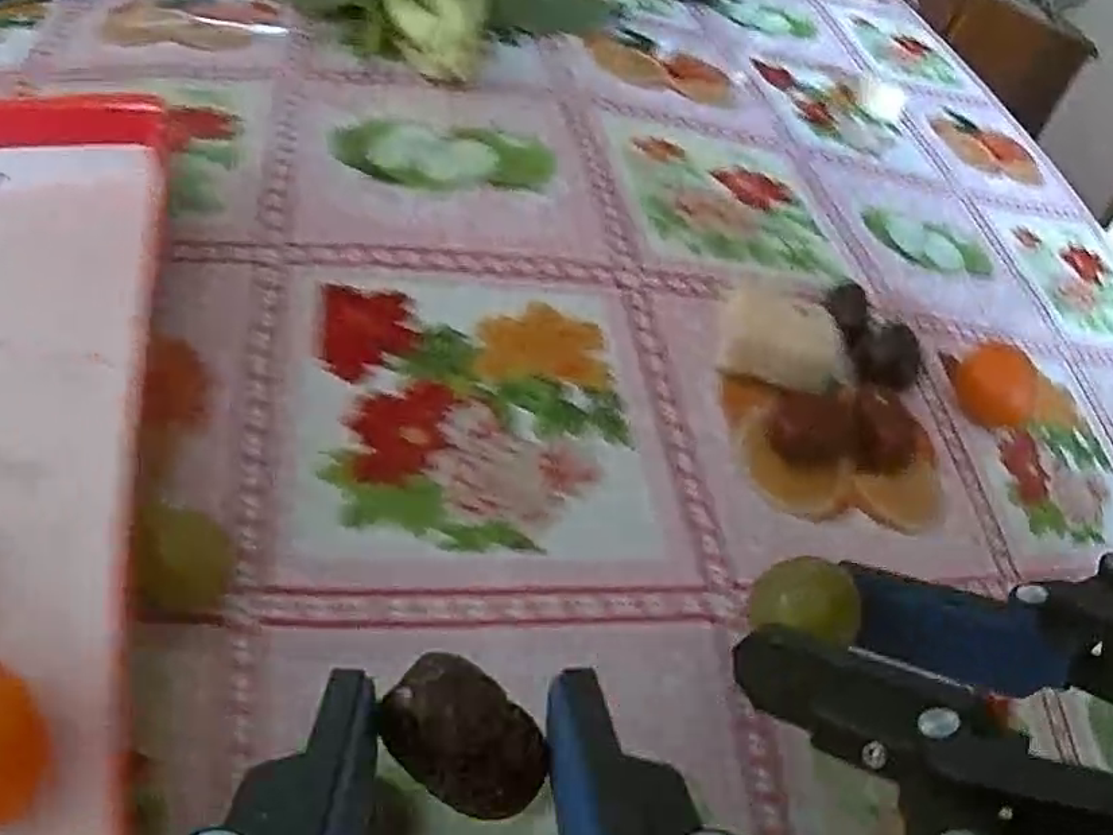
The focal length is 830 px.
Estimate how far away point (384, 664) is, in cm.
18.4
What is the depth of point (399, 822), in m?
0.164
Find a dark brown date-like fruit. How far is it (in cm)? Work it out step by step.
Pixel: (465, 741)
Endpoints: (421, 784), (509, 696)
Size in pixels = √((509 − 421)² + (784 − 696)²) = 124 px
Real size ≈ 1.8 cm
Distance = focal length × real size / size in pixels = 830 × 1.8 / 124 = 12.0 cm
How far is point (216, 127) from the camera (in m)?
0.291
